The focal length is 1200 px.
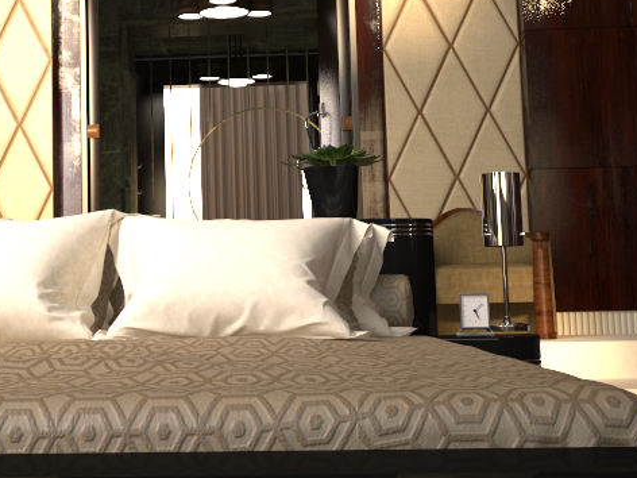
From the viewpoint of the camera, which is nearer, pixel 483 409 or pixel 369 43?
pixel 483 409

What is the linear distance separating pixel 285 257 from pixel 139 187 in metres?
4.98

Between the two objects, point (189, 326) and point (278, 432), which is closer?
point (278, 432)

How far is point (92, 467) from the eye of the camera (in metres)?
1.05

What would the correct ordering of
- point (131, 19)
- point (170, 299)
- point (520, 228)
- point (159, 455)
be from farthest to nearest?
point (131, 19), point (520, 228), point (170, 299), point (159, 455)

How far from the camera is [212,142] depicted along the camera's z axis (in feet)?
23.8

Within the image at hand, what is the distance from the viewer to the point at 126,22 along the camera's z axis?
278 inches

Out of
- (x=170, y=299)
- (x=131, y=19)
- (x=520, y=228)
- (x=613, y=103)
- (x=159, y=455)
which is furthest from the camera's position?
(x=131, y=19)

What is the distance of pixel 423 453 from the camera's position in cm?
114

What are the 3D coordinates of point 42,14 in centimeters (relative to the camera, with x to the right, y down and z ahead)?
(-126, -102, 532)

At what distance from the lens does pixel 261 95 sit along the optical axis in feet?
23.8

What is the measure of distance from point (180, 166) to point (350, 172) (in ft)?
13.7

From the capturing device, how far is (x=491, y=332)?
2869mm

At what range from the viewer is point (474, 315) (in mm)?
2882

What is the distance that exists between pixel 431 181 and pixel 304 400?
4.21m

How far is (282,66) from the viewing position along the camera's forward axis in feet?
23.9

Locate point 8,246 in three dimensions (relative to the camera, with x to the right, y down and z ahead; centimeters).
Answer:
(-62, 2, 236)

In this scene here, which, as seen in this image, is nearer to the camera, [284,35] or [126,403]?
[126,403]

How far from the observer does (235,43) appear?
23.9ft

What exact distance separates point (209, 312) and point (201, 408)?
1.13 meters

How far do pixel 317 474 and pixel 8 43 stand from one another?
465 centimetres

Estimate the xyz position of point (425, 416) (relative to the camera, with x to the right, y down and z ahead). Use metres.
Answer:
(0.10, 0.17, 1.18)

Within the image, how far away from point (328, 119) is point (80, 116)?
1.26 meters
